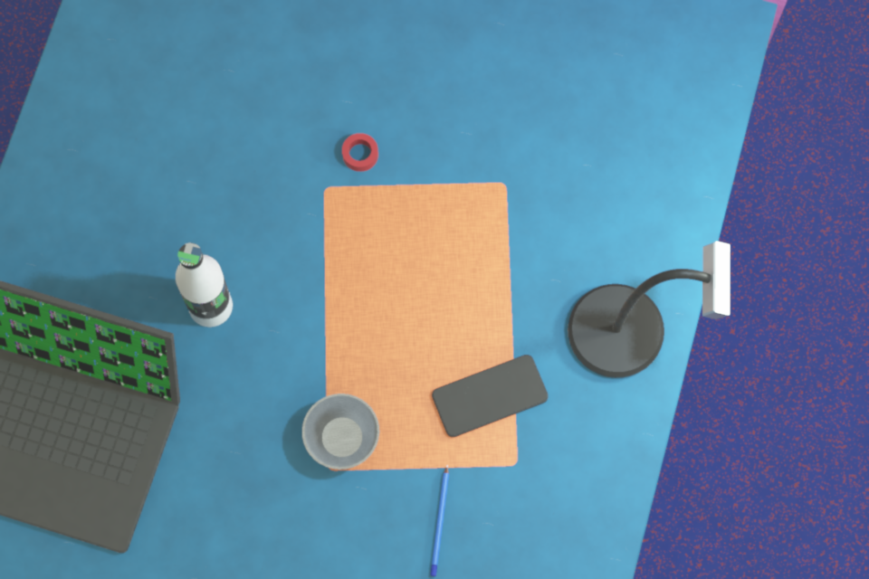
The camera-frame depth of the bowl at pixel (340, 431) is 2.5 m.
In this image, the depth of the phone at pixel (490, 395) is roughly 2.5 m.
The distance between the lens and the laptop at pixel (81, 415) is 2.5 m.
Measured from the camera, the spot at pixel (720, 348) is 3.3 m away.
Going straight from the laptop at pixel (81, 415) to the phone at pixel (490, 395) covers 0.5 m.
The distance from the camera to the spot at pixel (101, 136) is 2.6 m.
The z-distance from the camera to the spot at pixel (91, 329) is 2.4 m.
